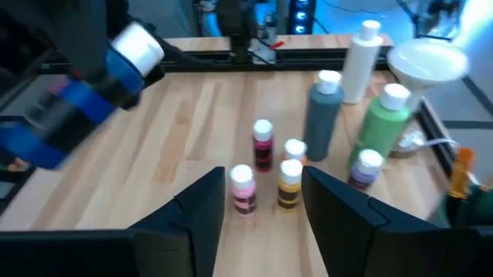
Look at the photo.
Q: quick check: the white cap near [138, 45] left or right of the tool tip
A: left
Q: What distance separates the bottles near [263, 149] from the camera? I need it in centimetres. Round it.
A: 38
Q: 8.1 cm forward along the gripper axis — would that still leave it short of the white cap near [138, 45]? Write 1 for yes and 0 for no.
A: 0
Q: How far above or below the gripper's pointing line is the white cap near [138, 45] in the wrist camera image? I need it in centimetres. Round it. Count up as positive.
A: +5
